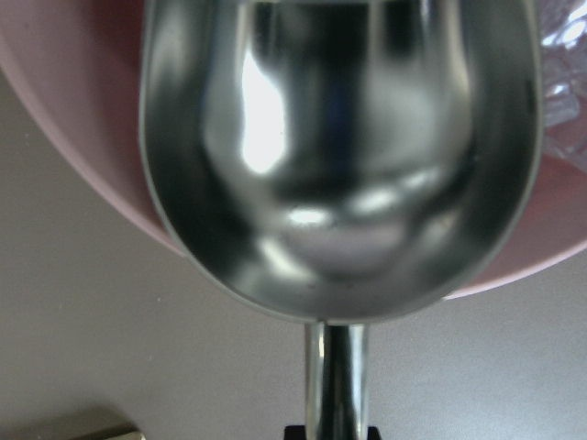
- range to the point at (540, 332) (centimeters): 26.1
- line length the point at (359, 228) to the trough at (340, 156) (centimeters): 2.2
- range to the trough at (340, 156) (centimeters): 12.1
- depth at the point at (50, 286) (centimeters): 21.4
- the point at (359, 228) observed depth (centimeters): 12.4
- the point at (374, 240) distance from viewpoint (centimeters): 12.5
